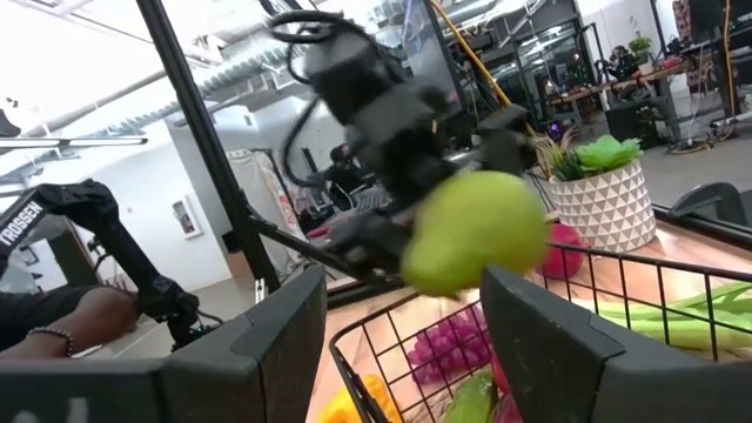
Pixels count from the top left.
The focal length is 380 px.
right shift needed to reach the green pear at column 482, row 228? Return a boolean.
true
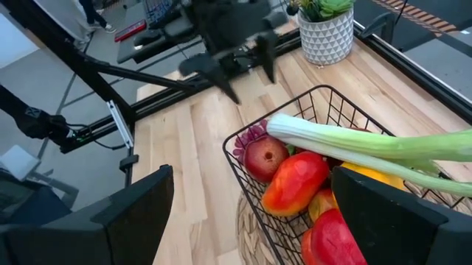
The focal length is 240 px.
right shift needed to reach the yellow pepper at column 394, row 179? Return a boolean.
true
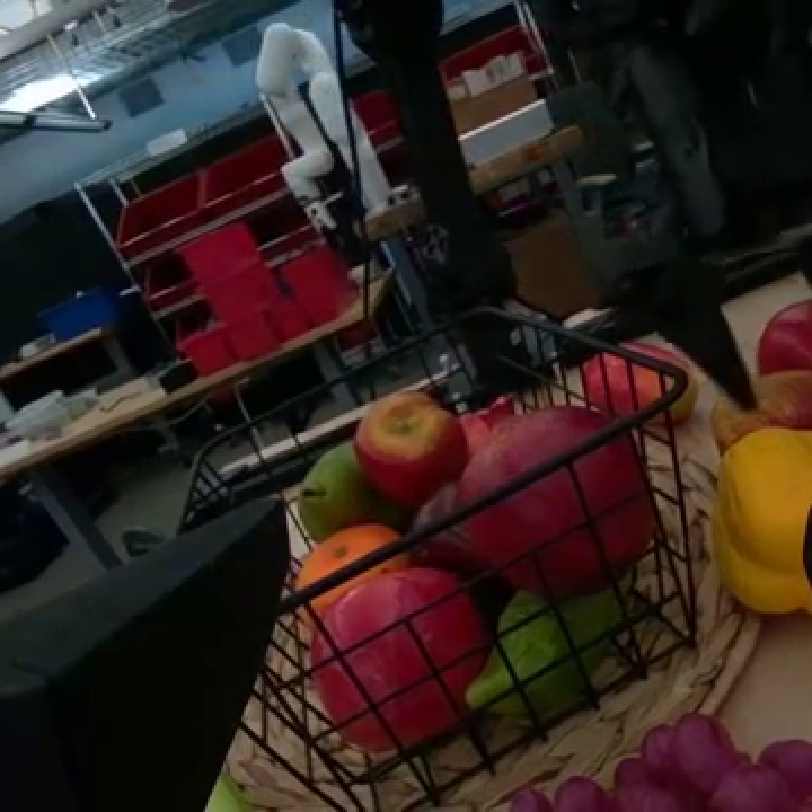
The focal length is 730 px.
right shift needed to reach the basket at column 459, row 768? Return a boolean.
false
